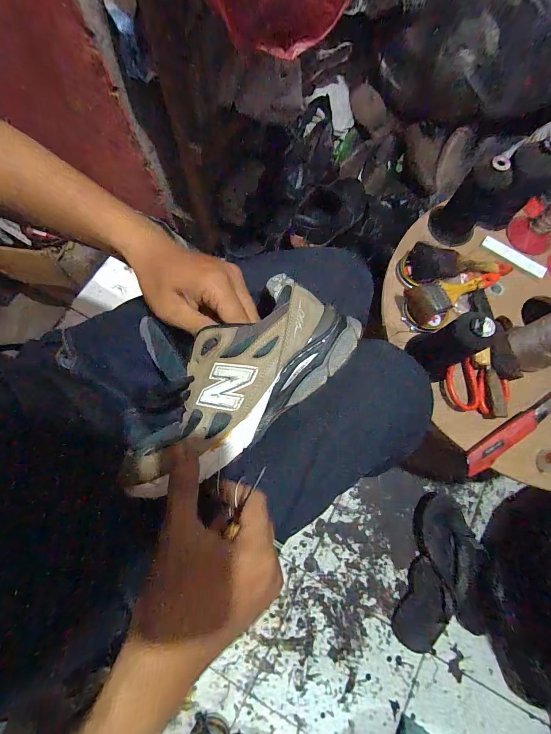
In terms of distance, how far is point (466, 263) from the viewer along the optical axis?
0.511 m

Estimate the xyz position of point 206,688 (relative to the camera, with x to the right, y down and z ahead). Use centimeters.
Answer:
(-13.8, 63.9, 64.0)

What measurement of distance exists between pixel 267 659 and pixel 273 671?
0.023m

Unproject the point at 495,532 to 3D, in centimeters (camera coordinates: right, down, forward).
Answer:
(49.8, 37.2, 70.7)

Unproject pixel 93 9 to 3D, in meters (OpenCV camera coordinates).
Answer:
(-0.254, -0.499, 0.421)

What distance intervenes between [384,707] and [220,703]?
326 millimetres

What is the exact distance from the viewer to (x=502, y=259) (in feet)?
1.714

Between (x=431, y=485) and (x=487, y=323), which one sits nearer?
(x=487, y=323)

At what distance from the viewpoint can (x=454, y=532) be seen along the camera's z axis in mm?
704

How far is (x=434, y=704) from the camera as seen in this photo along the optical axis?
25.05 inches

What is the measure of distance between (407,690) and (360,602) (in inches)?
6.74

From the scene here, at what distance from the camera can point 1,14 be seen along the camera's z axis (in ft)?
1.490

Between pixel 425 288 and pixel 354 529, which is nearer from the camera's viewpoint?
pixel 425 288

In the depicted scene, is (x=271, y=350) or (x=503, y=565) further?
(x=503, y=565)

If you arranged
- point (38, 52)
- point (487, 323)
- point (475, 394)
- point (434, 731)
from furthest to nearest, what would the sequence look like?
point (434, 731)
point (38, 52)
point (475, 394)
point (487, 323)

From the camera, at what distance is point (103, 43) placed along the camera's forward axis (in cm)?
46.0

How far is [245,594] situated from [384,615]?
2.204 ft

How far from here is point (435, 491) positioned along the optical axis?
739 mm

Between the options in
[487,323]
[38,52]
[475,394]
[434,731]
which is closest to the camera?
[487,323]

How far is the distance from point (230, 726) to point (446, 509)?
2.011 ft

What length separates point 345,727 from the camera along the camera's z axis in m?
0.629

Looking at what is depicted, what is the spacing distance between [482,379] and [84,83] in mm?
842

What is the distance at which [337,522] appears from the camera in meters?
0.727
